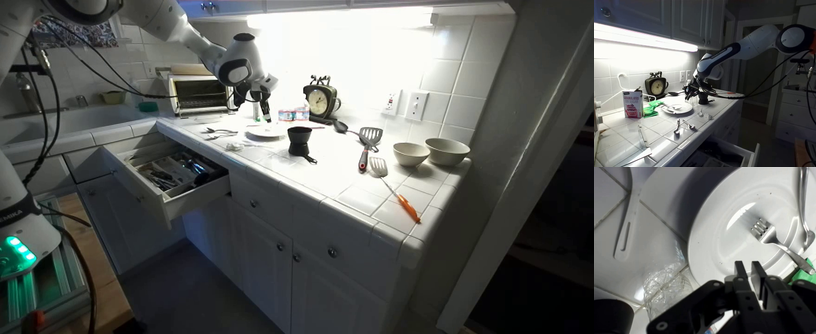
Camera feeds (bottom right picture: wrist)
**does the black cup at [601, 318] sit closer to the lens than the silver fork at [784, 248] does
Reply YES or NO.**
YES

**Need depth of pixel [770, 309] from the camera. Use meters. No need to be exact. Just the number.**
0.11

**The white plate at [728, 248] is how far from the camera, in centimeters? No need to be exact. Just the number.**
24

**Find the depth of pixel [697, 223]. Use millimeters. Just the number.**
187

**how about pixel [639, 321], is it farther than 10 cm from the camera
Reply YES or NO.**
YES

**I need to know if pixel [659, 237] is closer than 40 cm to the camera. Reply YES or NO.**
YES

